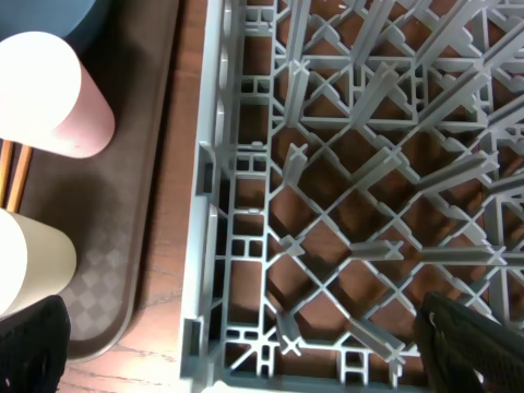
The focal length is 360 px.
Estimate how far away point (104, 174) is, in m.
0.307
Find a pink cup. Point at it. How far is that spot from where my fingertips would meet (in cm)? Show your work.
Where the fingertips would meet: pixel (235, 325), depth ≈ 9.5 cm
Pink cup: pixel (40, 107), depth ≈ 23.1 cm
Forward = object depth − fingertip depth = 23.1 − 9.5 = 13.6 cm
Right of the fingertips ≈ -12.8 cm
Down from the fingertips ≈ -9.2 cm
Distance = √(forward² + right² + down²) = √(13.6² + (-12.8)² + (-9.2)²) = 20.8 cm
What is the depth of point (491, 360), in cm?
6.5
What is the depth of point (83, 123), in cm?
25.2
